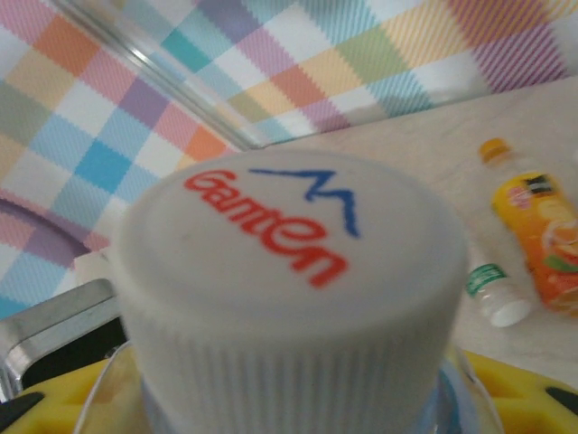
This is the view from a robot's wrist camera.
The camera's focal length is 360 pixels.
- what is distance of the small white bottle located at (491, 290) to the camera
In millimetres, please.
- Approx. 330mm.
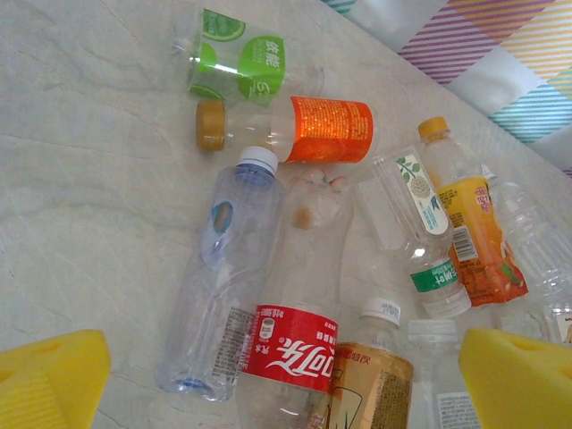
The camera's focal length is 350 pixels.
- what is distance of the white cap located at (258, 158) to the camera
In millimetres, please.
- Approx. 276mm.
